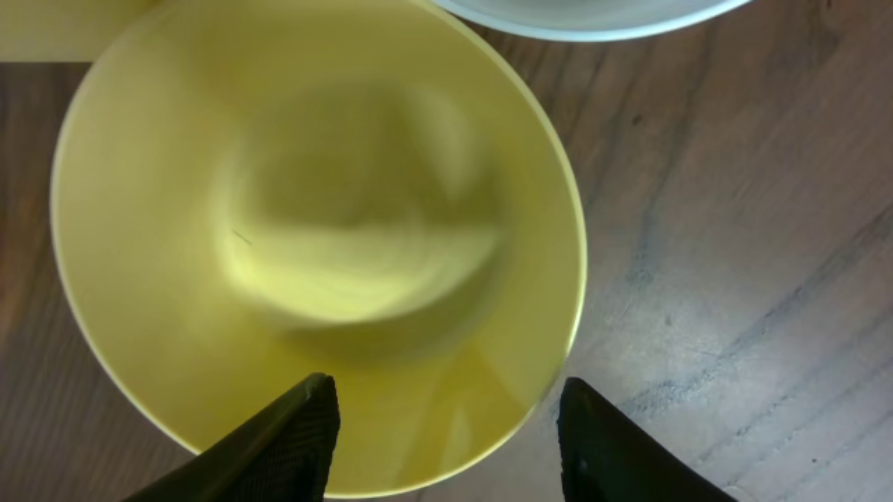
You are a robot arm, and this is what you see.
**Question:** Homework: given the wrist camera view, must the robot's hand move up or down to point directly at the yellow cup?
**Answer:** Up.

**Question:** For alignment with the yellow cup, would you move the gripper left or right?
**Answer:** Left.

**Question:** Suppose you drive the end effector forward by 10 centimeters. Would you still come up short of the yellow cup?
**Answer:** No.

